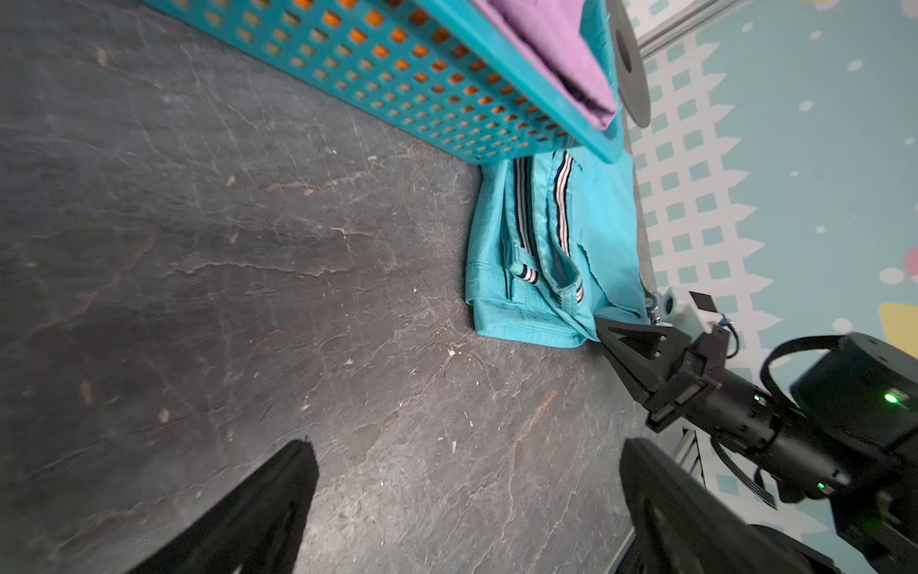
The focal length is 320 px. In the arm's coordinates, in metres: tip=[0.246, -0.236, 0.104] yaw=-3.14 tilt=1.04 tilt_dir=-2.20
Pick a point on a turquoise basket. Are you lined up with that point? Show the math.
Turquoise basket: at (419, 60)
Where the gripper would land if it went straight down: (331, 434)
Offset right in the picture ≈ -0.009 m (as if seen from straight overhead; perspective puts the point's pixel right of the landing spot)
Offset up in the picture ≈ 0.153 m
Picture right, in the arm's axes = (cos(yaw), sin(yaw)) = (cos(-3.14), sin(-3.14)) = (-1.000, -0.002)
Picture up, in the arm's axes = (-sin(yaw), cos(yaw)) = (0.002, -1.000)
Move = offset right × picture right + offset up × picture up = -0.009 × (-1.000, -0.002) + 0.153 × (0.002, -1.000) = (0.009, -0.153) m
New position = tip + move = (0.246, -0.236) + (0.009, -0.153) = (0.255, -0.389) m
Distance to move = √(0.009² + (-0.153)²) = 0.153 m
Lined up (within 0.02 m)? 0.153 ≥ 0.02, so no
